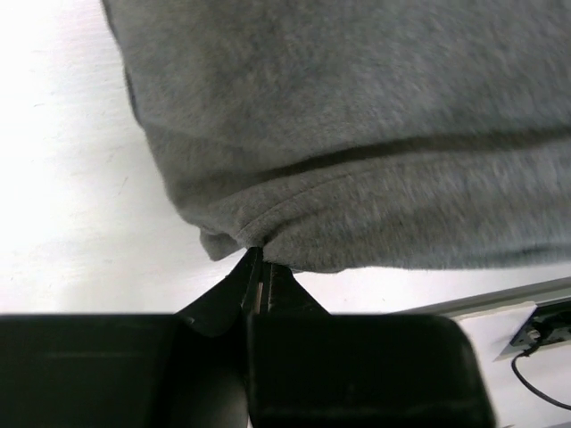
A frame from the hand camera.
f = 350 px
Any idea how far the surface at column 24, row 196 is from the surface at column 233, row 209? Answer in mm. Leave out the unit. 123
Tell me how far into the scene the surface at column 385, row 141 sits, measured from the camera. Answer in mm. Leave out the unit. 148
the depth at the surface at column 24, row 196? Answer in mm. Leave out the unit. 185
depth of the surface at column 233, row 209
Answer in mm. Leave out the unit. 148
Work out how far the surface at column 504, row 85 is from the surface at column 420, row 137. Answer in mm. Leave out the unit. 40
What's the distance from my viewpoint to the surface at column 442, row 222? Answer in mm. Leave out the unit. 146
